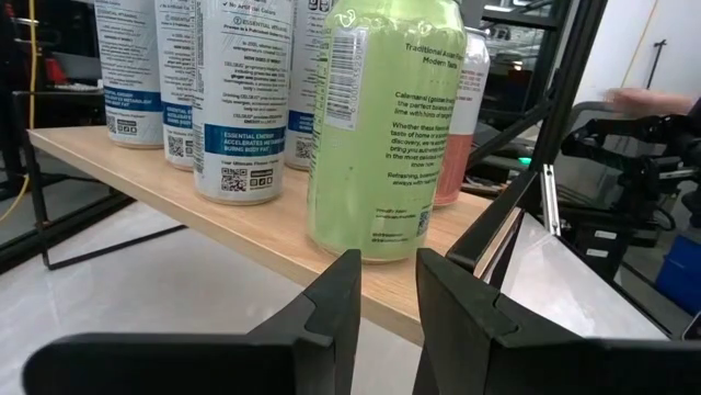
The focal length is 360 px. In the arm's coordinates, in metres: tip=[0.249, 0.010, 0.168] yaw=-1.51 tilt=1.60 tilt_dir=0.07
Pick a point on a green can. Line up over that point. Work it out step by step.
Green can: at (382, 121)
Where the gripper would land: below the image
Gap right in the image ≈ -0.004 m
Gap up in the image ≈ 0.047 m
Image right, in the arm's axes = (cos(yaw), sin(yaw)) = (cos(-1.51), sin(-1.51)) = (0.061, -0.998)
Image up, in the arm's axes = (-sin(yaw), cos(yaw)) = (0.998, 0.061)
Move = gap right * image right + gap up * image up = -0.004 * (0.061, -0.998) + 0.047 * (0.998, 0.061) = (0.047, 0.007) m
Target = tip + move = (0.249, 0.010) + (0.047, 0.007) = (0.296, 0.017) m
Distance to move = sqrt(0.047^2 + 0.007^2) = 0.048 m
Already lined up (within 0.02 m)? 0.048 >= 0.02, so no
